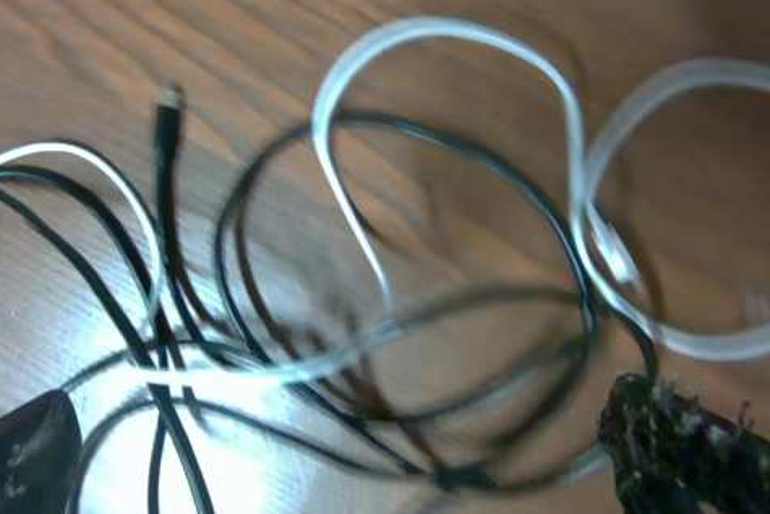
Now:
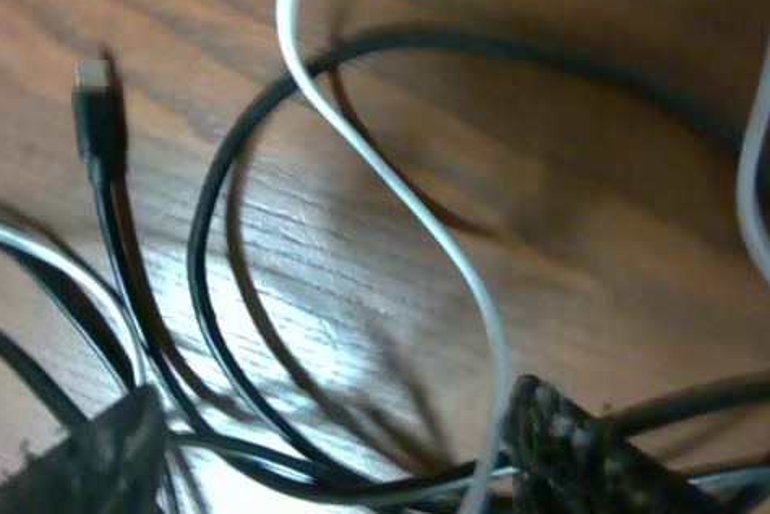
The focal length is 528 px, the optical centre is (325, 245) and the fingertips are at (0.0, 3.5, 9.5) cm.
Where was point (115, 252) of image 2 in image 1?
[162, 214]
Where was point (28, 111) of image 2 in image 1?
[125, 121]
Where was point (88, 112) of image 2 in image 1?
[163, 125]
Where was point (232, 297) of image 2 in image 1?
[233, 258]
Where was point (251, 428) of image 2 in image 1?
[231, 345]
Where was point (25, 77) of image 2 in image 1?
[127, 100]
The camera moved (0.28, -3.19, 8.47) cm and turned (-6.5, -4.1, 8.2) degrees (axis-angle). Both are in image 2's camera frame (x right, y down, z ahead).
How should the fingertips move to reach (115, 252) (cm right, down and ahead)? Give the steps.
Same point in image 1: (162, 214)
Lens distortion: small
Corrected for the turn = (162, 214) rotated by (6.5, 4.1, -8.2) degrees = (194, 175)
Disparity in x = 194 - 115 = 79 px
Pixels from centre = 194 - 325 = -131 px
Depth = (focal length * move right - pixels from centre * move ahead) / disparity = (528 * 0.28 - (-131) * 8.47) / 79 = (147.84 - (-1109.57)) / 79 = 1257.41 / 79 = 15.9 cm
Right of the camera = (x - centre x) * depth / focal length = (115 - 325) * 15.9 / 528 = -6.3 cm
Down from the camera = (y - centre y) * depth / focal length = (252 - 245) * 15.9 / 528 = 0.2 cm
From the fingertips = (right, down, depth) - fingertips = (-6.3, 0.2, 15.9) - (0.0, 3.5, 9.5) = (-6.3, -3.3, 6.4) cm
Is that point where the fingertips would close? no
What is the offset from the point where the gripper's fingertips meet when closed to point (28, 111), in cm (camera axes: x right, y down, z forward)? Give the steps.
Same point in image 1: (125, 121)
Lens distortion: small
Corrected for the turn = (125, 121) rotated by (6.5, 4.1, -8.2) degrees = (142, 88)
Disparity in x = 142 - 28 = 114 px
Pixels from centre = 142 - 325 = -183 px
Depth = (focal length * move right - pixels from centre * move ahead) / disparity = (528 * 0.28 - (-183) * 8.47) / 114 = (147.84 - (-1550.01)) / 114 = 1697.85 / 114 = 14.9 cm
Right of the camera = (x - centre x) * depth / focal length = (28 - 325) * 14.9 / 528 = -8.4 cm
Down from the camera = (y - centre y) * depth / focal length = (111 - 245) * 14.9 / 528 = -3.8 cm
From the fingertips = (right, down, depth) - fingertips = (-8.4, -3.8, 14.9) - (0.0, 3.5, 9.5) = (-8.4, -7.3, 5.4) cm
Is that point where the fingertips would close? no
